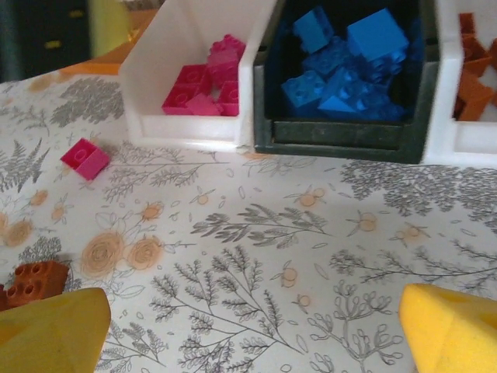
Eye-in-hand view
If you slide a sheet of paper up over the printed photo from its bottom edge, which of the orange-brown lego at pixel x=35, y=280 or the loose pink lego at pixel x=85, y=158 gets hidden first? the orange-brown lego
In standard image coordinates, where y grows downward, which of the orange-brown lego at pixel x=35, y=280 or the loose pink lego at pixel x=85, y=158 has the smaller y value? the loose pink lego
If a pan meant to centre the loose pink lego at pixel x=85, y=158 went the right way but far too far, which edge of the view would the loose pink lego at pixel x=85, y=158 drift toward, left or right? right
